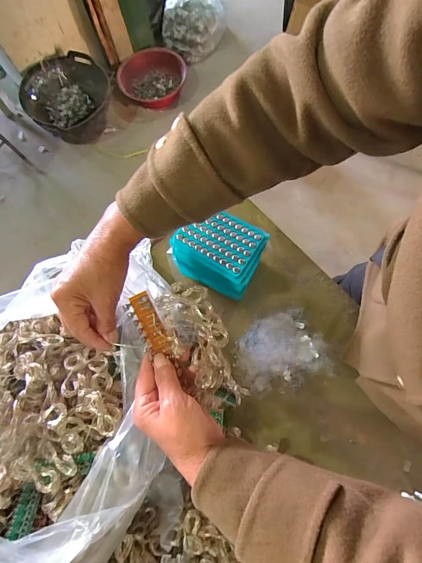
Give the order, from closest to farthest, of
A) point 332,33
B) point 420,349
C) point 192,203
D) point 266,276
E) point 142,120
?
point 332,33 < point 420,349 < point 192,203 < point 266,276 < point 142,120

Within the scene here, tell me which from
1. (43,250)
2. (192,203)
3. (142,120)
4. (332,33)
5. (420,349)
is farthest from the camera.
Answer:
(142,120)

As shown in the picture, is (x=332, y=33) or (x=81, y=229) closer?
(x=332, y=33)

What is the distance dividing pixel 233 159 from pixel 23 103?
1604 mm

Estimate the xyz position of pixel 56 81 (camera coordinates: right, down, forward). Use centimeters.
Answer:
(-76.0, -98.3, 149.2)

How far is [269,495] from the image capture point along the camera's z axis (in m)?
0.243

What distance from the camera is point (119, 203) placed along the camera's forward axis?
0.970 ft

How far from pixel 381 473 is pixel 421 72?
0.541 metres

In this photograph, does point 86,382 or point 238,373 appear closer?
point 86,382

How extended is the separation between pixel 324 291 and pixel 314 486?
0.383 metres

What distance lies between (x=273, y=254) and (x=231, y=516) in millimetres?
448

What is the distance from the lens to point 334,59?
0.207 metres

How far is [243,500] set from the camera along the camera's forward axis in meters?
0.248

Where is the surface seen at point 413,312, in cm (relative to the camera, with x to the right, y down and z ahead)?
(15.1, 2.3, 22.5)

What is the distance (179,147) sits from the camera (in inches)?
10.70

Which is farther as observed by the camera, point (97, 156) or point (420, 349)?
point (97, 156)

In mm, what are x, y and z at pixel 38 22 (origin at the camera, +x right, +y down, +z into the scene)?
(-741, -1113, 1303)

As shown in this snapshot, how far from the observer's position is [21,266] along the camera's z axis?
143.4cm

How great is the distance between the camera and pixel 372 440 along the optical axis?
49.6cm

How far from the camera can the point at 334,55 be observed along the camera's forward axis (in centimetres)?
20.6

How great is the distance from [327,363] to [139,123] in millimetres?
1585

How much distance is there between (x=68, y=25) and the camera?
1.389m

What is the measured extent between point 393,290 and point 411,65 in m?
0.147
